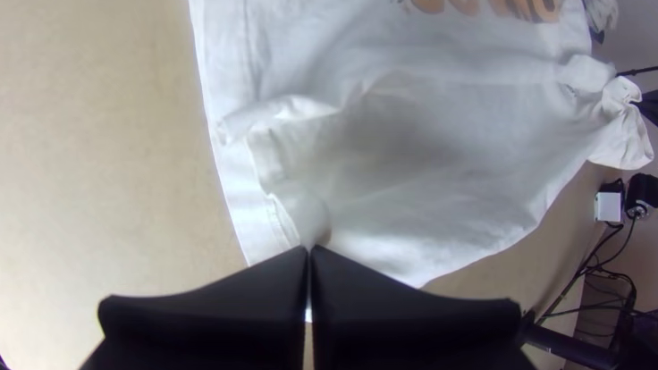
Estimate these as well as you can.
- Please verify whether the lens is less than 10 centimetres from the cloth near <437, 149>. Return JSON.
- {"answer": false}
- Estimate depth: the surface at <180, 232>. Measure in cm. Return JSON.
- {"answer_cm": 16.9}
- how far apart the surface at <537, 233> and the cloth near <437, 149>
Measure in cm. Return JSON.
- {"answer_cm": 21.4}
- Depth to the surface at <481, 2>, please. Measure in cm. Return JSON.
- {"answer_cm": 26.2}
